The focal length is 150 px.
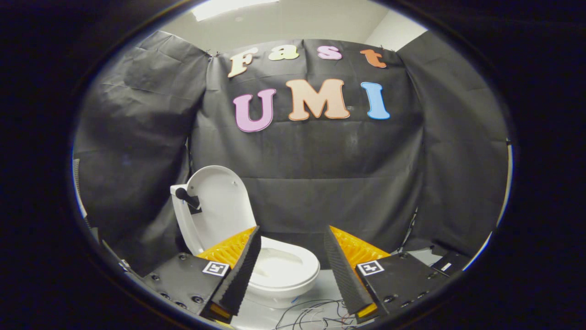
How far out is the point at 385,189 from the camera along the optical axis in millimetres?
781

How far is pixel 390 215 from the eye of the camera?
770mm

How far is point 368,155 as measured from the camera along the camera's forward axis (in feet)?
2.544

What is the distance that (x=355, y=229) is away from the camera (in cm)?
81.9

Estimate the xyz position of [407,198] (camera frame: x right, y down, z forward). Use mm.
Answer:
(719, 201, 758)

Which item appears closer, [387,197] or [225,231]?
[225,231]

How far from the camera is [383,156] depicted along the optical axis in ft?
2.516

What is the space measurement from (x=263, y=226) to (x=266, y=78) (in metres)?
1.096

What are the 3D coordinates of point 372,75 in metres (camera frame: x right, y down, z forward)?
(0.500, -0.715, 0.684)

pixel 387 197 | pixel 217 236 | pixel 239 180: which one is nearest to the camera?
pixel 217 236

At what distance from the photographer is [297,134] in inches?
32.02

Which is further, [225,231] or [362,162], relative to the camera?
[362,162]

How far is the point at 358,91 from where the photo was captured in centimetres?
72.6

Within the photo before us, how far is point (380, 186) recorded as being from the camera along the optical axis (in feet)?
2.585

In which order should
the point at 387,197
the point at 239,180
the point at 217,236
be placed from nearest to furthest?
the point at 217,236, the point at 239,180, the point at 387,197

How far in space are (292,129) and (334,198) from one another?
50.4cm

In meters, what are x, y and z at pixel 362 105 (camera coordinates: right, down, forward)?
(0.388, -0.436, 0.735)

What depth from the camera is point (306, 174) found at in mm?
839

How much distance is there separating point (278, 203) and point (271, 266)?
43.5 centimetres

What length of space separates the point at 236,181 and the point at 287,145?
14.43 inches

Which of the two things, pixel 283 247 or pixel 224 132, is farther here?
pixel 224 132

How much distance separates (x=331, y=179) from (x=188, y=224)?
73.9cm

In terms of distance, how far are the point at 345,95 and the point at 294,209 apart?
2.735ft
